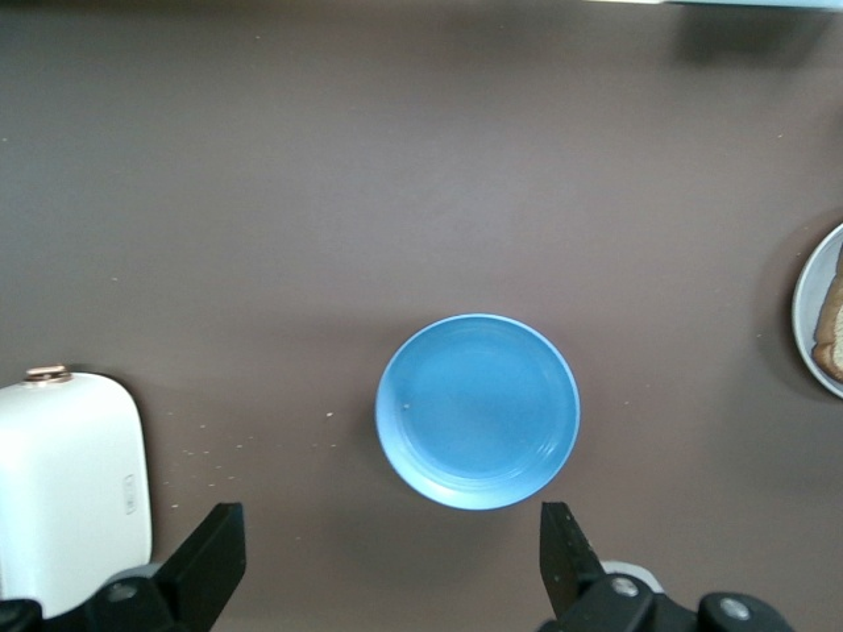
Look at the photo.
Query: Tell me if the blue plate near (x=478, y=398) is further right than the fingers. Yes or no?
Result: yes
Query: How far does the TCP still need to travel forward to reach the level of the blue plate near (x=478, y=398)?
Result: 348 mm more.
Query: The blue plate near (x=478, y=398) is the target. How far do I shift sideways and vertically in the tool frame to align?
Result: It's 63 mm to the right and 46 mm down.
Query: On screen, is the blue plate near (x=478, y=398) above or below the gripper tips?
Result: In the 2D image, the blue plate near (x=478, y=398) is above the gripper tips.
